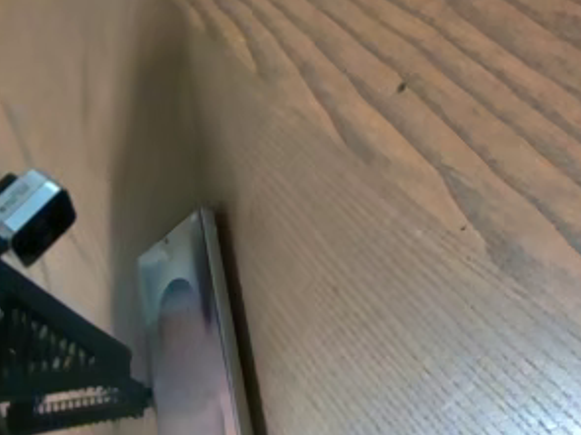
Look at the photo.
Of pixel 79,282 and pixel 87,374, the one sitting further away is pixel 79,282.
In camera coordinates, pixel 487,65 has a depth of 21.8 centimetres.
Pixel 560,95 appears at a camera distance of 19.7 centimetres.
Along the camera's viewing axis, pixel 249,81 is 32.4 centimetres out.
Pixel 235,26 appears at a camera distance of 33.9 centimetres.
The distance from the camera to pixel 280,380 comes out to 28.4 centimetres.
Pixel 87,374 and pixel 235,26 are 18.9 centimetres apart.
